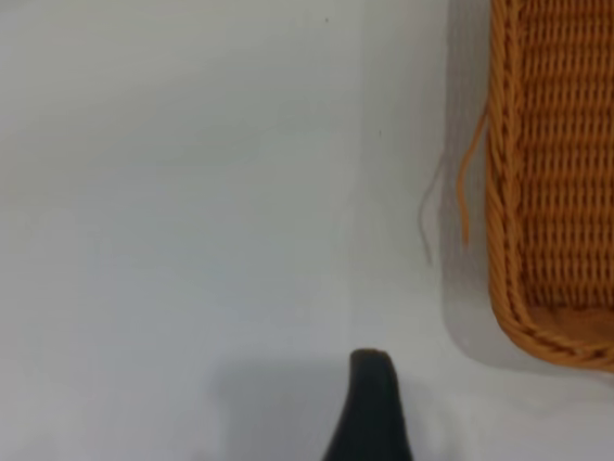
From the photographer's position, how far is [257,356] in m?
0.44

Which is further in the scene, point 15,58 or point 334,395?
point 15,58

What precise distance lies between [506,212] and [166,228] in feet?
0.75

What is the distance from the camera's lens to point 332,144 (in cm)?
47.1

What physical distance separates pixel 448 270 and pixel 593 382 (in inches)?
4.45

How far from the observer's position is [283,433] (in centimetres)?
42.4

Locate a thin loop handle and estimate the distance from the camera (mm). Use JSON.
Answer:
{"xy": [461, 181], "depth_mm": 457}

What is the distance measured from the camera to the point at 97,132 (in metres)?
0.48

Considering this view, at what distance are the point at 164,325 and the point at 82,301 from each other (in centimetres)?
5.9

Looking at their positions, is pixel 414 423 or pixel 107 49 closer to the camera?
pixel 414 423

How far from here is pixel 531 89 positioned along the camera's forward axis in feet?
1.53

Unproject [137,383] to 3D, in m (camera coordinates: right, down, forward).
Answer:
(-0.111, 0.101, 0.435)

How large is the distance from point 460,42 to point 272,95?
14.0 centimetres

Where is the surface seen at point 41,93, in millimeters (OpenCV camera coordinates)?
(-194, -100, 491)

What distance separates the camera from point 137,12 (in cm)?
50.4

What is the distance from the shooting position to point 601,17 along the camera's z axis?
470mm

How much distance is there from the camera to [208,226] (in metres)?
0.46

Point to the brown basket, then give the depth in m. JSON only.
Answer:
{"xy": [577, 171], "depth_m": 0.446}
